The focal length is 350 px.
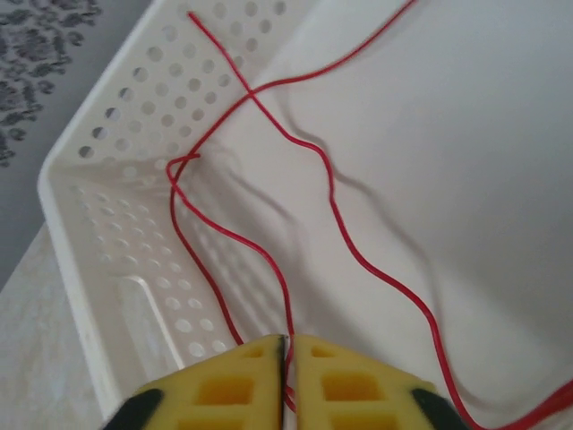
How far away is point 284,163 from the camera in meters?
0.216

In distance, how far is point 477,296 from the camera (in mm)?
142

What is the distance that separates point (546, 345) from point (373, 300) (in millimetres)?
66

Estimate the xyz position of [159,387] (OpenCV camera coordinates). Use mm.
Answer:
(-24, 32, 66)

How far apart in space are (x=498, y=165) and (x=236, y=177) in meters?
0.149

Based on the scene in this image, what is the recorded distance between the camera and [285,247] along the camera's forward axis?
0.652ft

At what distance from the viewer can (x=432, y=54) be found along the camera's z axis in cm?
18.2

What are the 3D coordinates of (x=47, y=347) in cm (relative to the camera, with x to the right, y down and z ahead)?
(-20.8, 11.2, 30.4)

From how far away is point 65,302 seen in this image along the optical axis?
0.308m

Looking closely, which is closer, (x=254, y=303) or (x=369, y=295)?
(x=369, y=295)

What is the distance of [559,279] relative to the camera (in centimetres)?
13.0

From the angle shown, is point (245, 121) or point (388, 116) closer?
point (388, 116)

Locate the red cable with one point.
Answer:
(331,188)

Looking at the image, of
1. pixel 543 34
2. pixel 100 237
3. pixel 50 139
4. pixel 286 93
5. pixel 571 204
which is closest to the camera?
pixel 571 204

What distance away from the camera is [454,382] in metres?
0.139

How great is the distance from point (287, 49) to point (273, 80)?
0.078 feet

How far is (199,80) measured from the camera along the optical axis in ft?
0.746

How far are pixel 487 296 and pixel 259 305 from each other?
11.3cm
